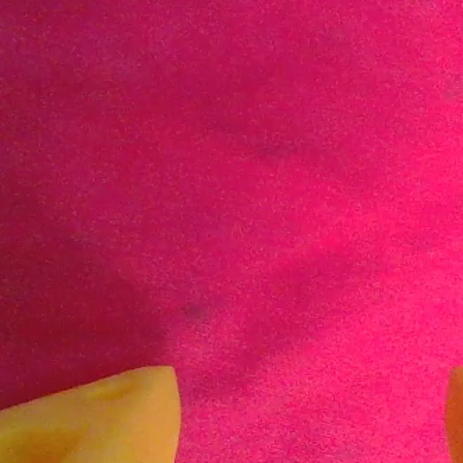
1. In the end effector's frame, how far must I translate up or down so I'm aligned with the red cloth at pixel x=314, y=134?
1.4 in up
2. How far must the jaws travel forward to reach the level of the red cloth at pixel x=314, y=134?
about 1.2 in
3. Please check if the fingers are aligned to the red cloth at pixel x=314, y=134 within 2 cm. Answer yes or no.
no
